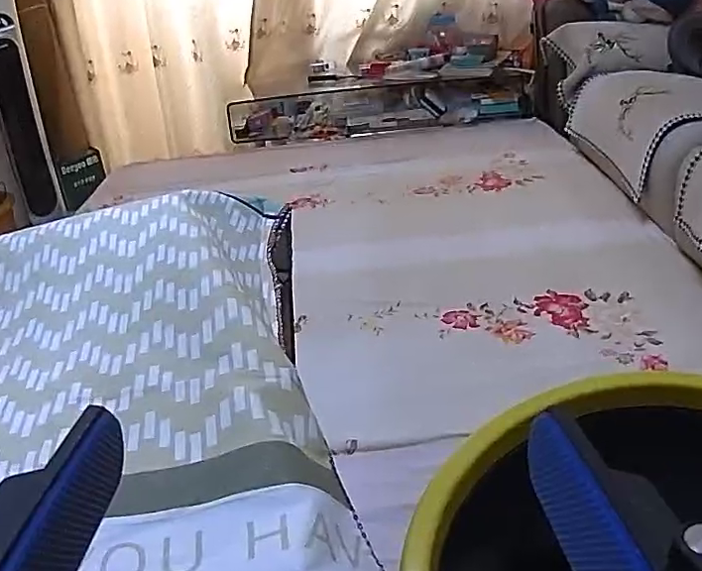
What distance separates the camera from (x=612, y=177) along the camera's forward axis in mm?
1684

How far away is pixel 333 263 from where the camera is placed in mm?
1481

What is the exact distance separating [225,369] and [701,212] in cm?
120.7

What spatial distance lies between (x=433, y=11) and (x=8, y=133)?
1.92 metres

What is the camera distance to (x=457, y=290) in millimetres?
1305

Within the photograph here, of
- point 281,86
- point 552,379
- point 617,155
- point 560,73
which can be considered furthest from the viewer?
point 281,86

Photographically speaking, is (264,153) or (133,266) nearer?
(133,266)

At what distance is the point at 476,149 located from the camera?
83.30 inches

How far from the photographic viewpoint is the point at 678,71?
1732 mm

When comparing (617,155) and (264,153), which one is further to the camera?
(264,153)

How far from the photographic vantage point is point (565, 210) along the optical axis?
1599 millimetres

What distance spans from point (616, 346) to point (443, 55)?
1763 millimetres

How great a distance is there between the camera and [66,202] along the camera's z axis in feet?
7.86

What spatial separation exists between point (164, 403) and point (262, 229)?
0.670 feet

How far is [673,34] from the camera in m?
1.72

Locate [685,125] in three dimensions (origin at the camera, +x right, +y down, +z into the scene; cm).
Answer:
(83.0, -38.4, 130.6)

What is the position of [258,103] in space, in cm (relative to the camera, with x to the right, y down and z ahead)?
(-40.9, -80.7, 260.7)

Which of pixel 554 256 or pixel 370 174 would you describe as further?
pixel 370 174

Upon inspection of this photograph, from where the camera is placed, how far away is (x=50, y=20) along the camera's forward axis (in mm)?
2403

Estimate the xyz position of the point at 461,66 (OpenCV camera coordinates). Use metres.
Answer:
(0.463, -0.898, 2.382)

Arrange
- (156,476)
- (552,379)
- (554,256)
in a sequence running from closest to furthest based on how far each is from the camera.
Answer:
(156,476), (552,379), (554,256)

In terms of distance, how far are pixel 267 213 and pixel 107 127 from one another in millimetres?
2593

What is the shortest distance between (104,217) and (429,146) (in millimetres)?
1900
